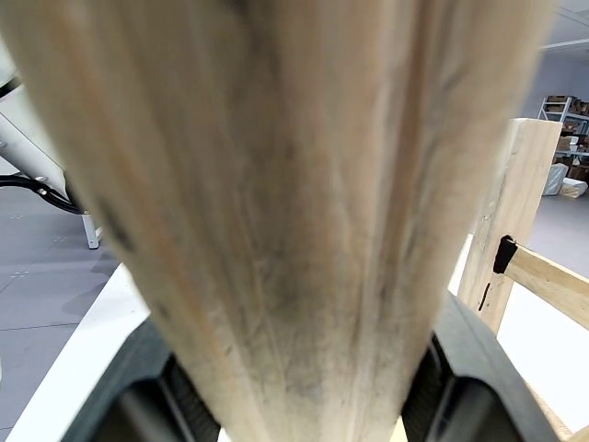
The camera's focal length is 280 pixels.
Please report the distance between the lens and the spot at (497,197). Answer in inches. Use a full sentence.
In camera coordinates, the spot at (497,197) has a depth of 8.4in.
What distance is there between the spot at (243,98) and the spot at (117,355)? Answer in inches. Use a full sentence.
The distance from the spot at (243,98) to the spot at (117,355) is 2.4in.
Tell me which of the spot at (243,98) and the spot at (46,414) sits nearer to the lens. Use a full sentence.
Between the spot at (243,98) and the spot at (46,414), the one closer to the camera is the spot at (243,98).
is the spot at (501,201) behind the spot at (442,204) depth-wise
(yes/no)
yes
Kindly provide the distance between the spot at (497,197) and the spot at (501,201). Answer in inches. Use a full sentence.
The 3D distance between the spot at (497,197) and the spot at (501,201) comes to 0.2in.
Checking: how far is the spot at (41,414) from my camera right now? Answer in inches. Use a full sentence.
From the viewpoint of this photo, the spot at (41,414) is 8.6in away.
